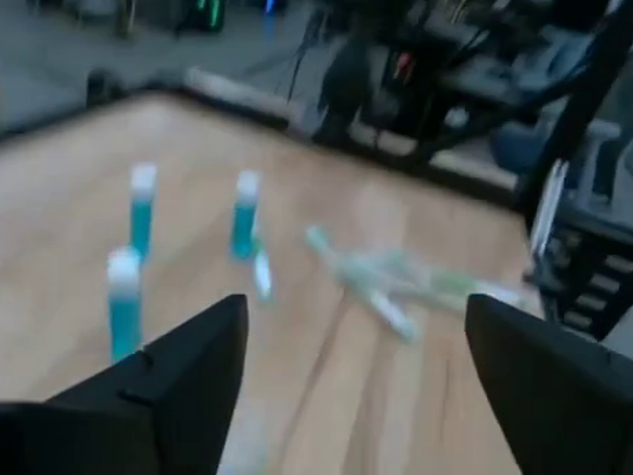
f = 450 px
For alignment with the tiny blue tube at (x=248, y=200), the direction of travel is left.
